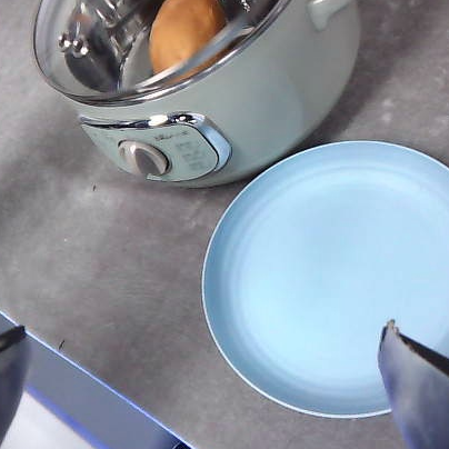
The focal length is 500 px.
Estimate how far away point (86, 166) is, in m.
0.534
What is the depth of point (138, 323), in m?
0.426
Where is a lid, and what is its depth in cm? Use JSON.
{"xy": [105, 50], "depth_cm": 46.5}
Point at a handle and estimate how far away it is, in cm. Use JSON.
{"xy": [322, 6], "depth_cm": 32.1}
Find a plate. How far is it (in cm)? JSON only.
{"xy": [355, 236], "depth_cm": 36.9}
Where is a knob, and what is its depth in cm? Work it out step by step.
Position in the image: (145, 160)
Opposite edges: (122, 158), (167, 158)
Size in the image = 167 - 122 = 45 px
True size: about 3.6 cm
Distance from the camera = focal length * true size / size in the image = 500 * 3.6 / 45 = 40.0 cm
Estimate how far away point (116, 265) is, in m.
0.463
